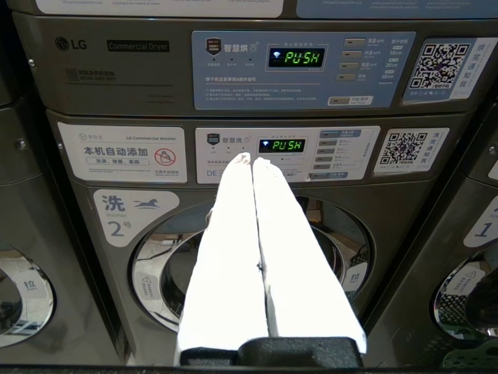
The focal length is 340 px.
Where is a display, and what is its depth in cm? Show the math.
Location: (285, 57)
Edge pixels: (269, 57), (322, 57)
Size in the image = 322 - 269 = 53 px
True size ≈ 6.8 cm
Distance from the camera = focal length × true size / size in the image = 340 × 6.8 / 53 = 43.6 cm
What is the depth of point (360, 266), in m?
0.75
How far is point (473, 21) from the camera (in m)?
0.42
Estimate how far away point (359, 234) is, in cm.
67.8
